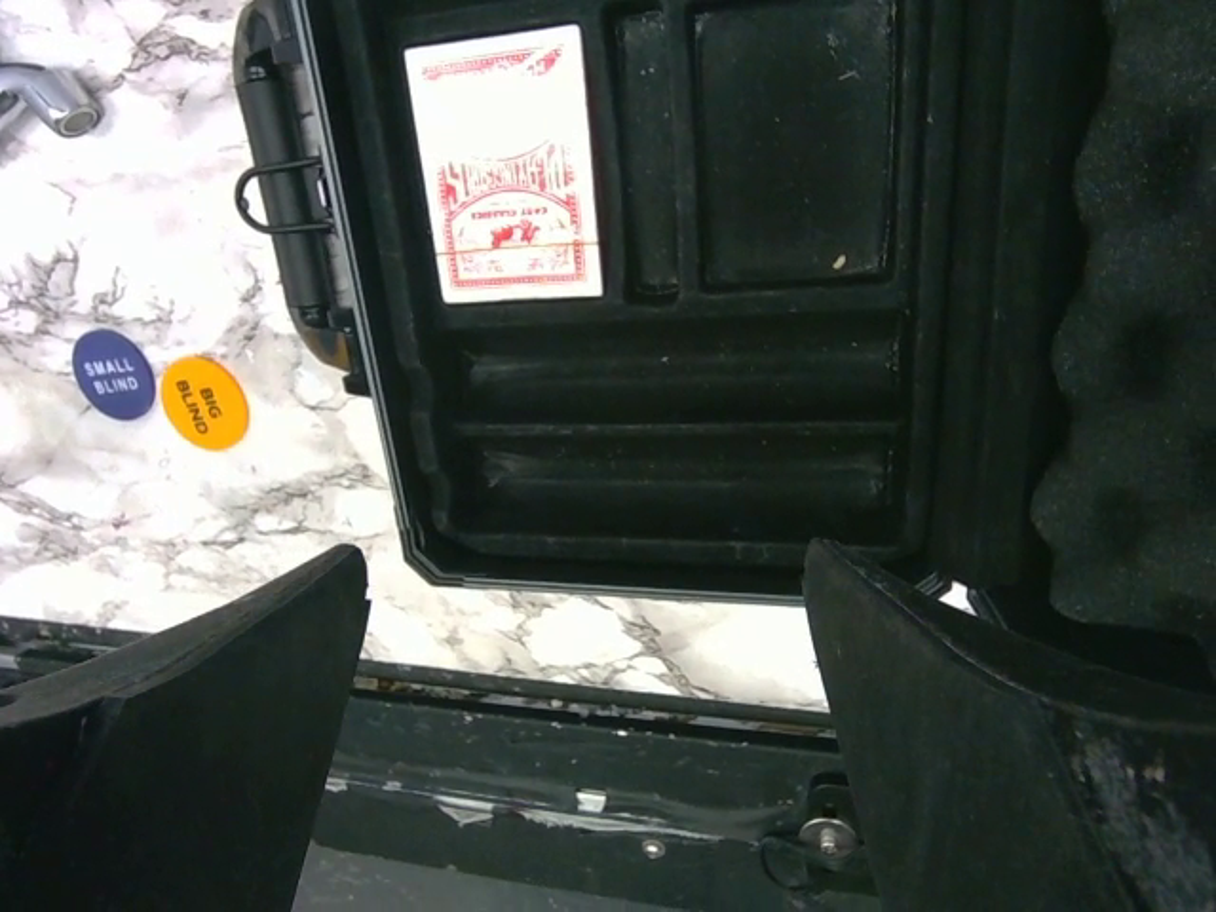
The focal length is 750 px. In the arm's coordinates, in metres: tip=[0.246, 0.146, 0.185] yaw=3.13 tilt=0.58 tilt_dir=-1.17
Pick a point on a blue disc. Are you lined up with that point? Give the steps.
Blue disc: pixel (111, 369)
Where the gripper would land: (704, 376)
Error right in the image ≈ -0.306 m
Error up in the image ≈ -0.010 m
Image right, in the arm's axes = (cos(yaw), sin(yaw)) = (cos(3.13), sin(3.13)) = (-1.000, 0.012)
Image up, in the arm's axes = (-sin(yaw), cos(yaw)) = (-0.012, -1.000)
Move = error right * image right + error up * image up = -0.306 * (-1.000, 0.012) + (-0.010) * (-0.012, -1.000) = (0.306, 0.006) m
Goal = tip + move = (0.246, 0.146) + (0.306, 0.006) = (0.552, 0.152) m
Distance to move = sqrt(0.306^2 + 0.006^2) = 0.306 m
Lined up (within 0.02 m)? 0.306 >= 0.02, so no
